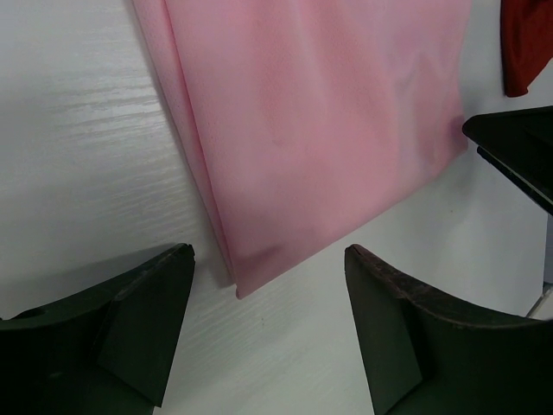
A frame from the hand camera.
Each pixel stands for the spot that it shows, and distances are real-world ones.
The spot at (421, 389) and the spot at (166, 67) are 13 cm apart.
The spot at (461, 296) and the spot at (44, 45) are 38 cm apart.
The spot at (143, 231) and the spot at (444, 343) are 12 cm apart.
